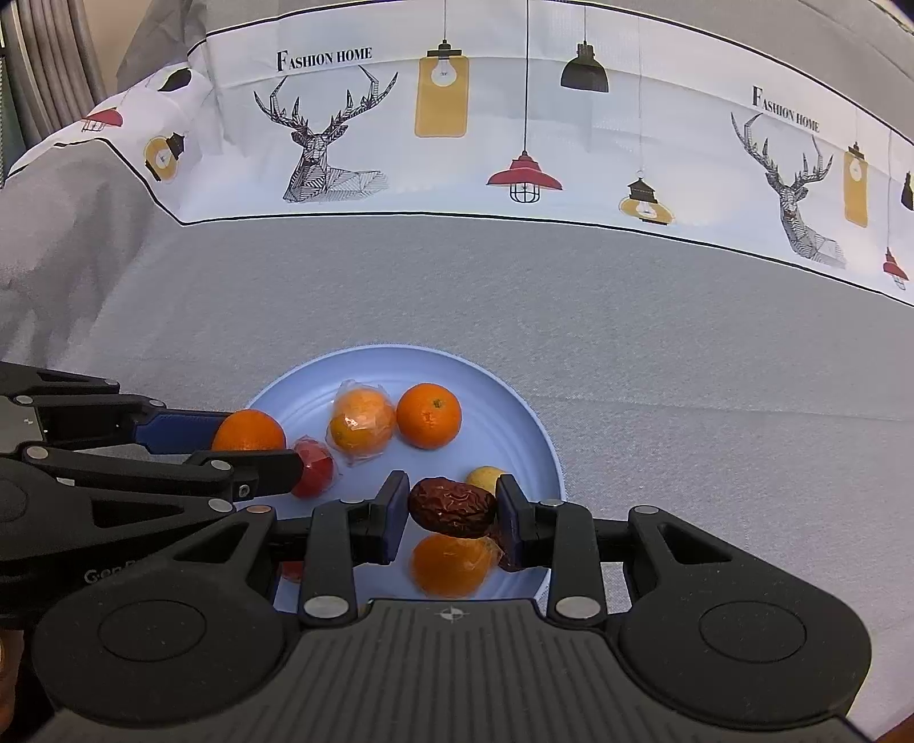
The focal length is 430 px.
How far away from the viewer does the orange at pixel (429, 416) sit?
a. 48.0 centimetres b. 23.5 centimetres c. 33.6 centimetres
b.
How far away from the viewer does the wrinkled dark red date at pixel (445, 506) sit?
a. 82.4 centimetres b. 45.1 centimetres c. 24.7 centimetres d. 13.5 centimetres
d.
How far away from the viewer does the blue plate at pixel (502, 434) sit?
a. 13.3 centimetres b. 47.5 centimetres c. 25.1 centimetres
c.
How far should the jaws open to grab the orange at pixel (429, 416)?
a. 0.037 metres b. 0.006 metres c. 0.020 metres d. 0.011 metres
a.
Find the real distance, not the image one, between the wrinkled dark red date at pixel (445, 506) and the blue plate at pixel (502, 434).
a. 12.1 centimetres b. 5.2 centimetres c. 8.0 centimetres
a.
